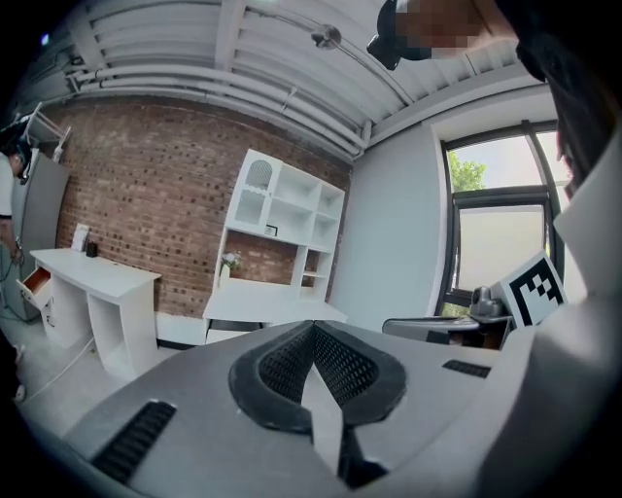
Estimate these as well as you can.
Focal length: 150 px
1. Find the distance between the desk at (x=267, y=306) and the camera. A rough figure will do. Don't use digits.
Nine hundred seventy-eight millimetres
